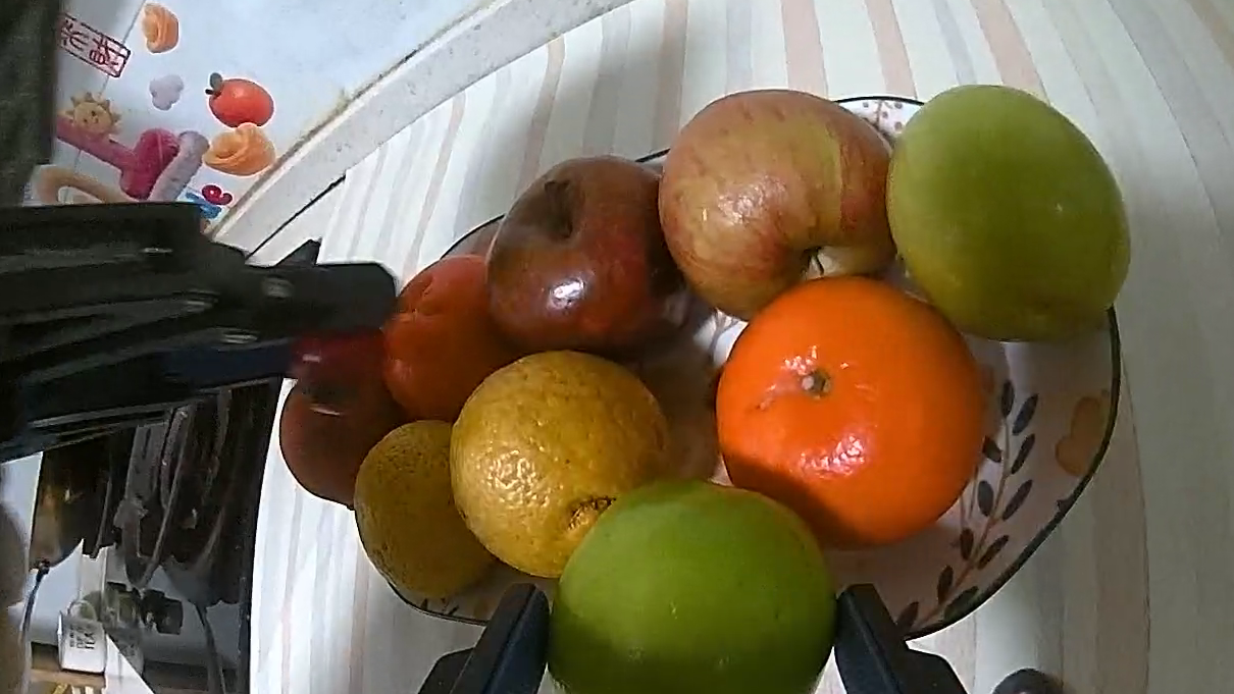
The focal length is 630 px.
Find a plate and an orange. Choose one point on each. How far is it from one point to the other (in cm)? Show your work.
Plate: at (1052, 397), depth ≈ 13.4 cm
Orange: at (849, 397), depth ≈ 12.2 cm
Offset across the image ≈ 5.6 cm
Depth offset = 13.4 - 12.2 = 1.2 cm
Total distance = √(offset across the image² + depth offset²) = √(5.6² + 1.2²) = 5.7 cm
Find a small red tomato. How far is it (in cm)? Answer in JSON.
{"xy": [237, 103], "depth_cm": 33.2}
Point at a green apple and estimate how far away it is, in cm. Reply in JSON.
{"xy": [696, 599], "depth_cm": 9.7}
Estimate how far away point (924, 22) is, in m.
0.198
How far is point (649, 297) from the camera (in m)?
0.168
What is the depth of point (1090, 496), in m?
0.139
